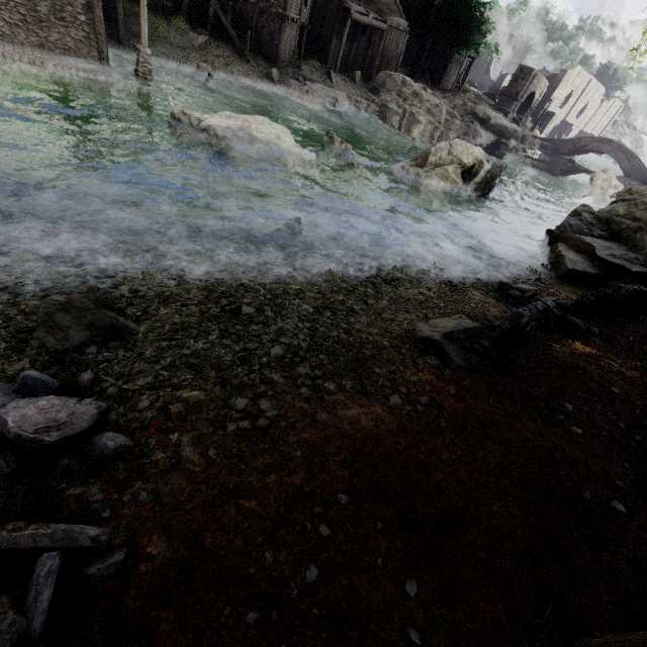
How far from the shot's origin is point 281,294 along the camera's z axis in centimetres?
716

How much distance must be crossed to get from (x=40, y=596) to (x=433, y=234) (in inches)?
641

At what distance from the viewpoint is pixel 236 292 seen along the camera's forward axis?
6.88 m

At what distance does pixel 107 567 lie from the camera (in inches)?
98.5

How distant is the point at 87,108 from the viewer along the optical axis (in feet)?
49.6

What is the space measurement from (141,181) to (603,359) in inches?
576

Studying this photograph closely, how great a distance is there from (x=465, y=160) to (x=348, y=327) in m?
17.2

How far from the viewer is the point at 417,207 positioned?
18.7 m

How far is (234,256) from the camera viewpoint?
852 centimetres

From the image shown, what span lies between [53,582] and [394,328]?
5.86 meters

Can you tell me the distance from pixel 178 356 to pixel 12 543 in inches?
107

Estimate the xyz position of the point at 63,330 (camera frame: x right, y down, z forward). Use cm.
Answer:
(-391, 10, 486)

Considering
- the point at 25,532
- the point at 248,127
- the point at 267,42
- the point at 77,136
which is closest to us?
the point at 25,532

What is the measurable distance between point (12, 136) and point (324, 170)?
13031 mm

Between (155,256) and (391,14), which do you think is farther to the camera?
(391,14)

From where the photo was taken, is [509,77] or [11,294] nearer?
[11,294]

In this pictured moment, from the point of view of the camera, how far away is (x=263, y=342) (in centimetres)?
555

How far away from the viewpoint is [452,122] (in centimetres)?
3703

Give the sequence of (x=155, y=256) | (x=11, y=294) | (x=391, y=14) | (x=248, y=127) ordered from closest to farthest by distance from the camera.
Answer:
1. (x=11, y=294)
2. (x=155, y=256)
3. (x=248, y=127)
4. (x=391, y=14)

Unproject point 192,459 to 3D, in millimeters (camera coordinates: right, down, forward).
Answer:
(-1424, 1479, 3520)

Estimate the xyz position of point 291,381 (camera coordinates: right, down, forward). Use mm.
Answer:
(-474, 865, 4816)

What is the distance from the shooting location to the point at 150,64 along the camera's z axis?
17.1m

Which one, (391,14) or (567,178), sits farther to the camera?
(567,178)
